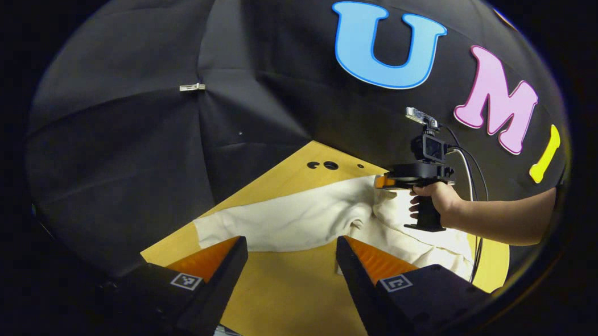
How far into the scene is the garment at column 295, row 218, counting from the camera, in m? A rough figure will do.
It's about 0.43 meters away.
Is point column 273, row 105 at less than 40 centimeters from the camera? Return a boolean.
false
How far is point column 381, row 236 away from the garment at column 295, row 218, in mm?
Somewhere around 225 millimeters.
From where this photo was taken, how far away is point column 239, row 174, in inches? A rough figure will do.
I'd say 33 inches.
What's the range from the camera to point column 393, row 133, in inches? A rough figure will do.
About 22 inches from the camera.
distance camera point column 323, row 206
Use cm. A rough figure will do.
The depth is 47 centimeters.
